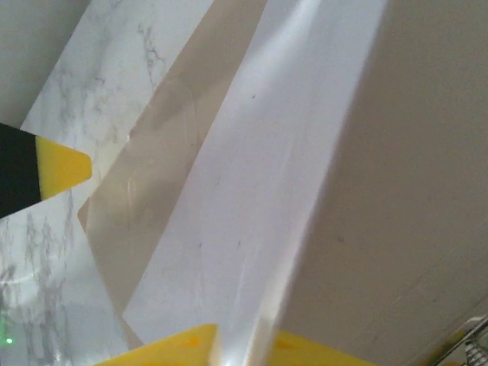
(1) Would pulling the folder located at 427,172 to the left bring it closer to the centre of the photo?
Solution: yes
(2) If the gripper's shell got scuffed by the folder located at 427,172, which side, right or left in the camera's view, would the scuff most likely be on?
Solution: right
